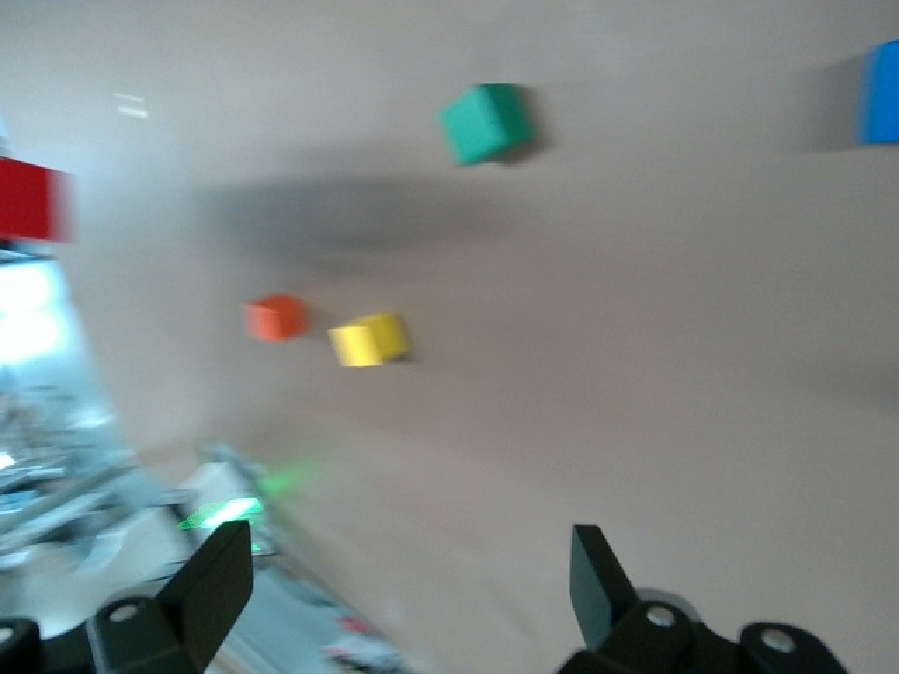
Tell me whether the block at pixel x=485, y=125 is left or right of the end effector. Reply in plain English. In the photo, the block at pixel x=485, y=125 is found to the right of the gripper.
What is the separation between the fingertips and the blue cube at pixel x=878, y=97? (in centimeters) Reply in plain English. Measured from the fingertips, the blue cube at pixel x=878, y=97 is 32.3 centimetres away.
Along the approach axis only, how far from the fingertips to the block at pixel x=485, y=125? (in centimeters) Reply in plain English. The approach depth from the fingertips to the block at pixel x=485, y=125 is about 29.8 centimetres.
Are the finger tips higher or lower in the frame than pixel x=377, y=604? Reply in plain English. In the frame, the finger tips appear higher than pixel x=377, y=604.
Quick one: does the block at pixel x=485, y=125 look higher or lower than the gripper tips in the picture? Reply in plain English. In the picture, the block at pixel x=485, y=125 appears higher than the gripper tips.
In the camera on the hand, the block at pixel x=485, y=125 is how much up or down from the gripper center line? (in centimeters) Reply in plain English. The up/down move of the end effector in its own frame that lines it up with the block at pixel x=485, y=125 is 19.9 centimetres up.
